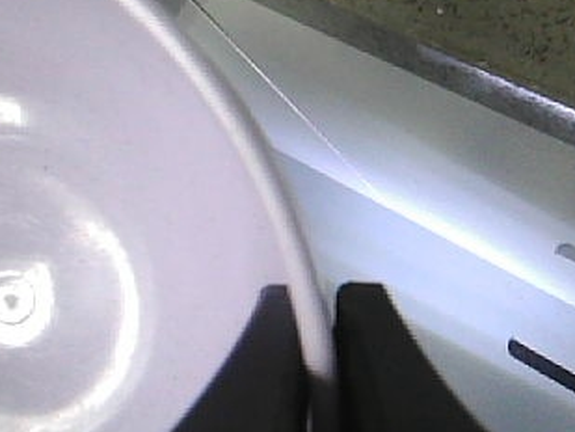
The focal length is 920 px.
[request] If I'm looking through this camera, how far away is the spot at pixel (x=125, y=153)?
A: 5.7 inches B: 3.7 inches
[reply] A
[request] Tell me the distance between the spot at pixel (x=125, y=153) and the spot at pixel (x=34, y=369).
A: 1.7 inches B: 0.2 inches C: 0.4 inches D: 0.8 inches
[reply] A
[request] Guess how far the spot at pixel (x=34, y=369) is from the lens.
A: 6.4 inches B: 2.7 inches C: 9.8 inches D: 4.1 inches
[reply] A
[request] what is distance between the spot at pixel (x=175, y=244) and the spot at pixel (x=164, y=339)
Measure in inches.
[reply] 0.7 inches
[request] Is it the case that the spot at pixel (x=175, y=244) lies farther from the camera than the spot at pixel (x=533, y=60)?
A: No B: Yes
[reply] A
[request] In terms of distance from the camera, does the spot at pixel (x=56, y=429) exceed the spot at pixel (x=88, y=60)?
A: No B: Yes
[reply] B
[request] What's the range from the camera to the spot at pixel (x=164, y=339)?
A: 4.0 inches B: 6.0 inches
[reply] B
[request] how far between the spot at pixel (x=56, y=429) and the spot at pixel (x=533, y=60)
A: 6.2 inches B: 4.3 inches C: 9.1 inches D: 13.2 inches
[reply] A
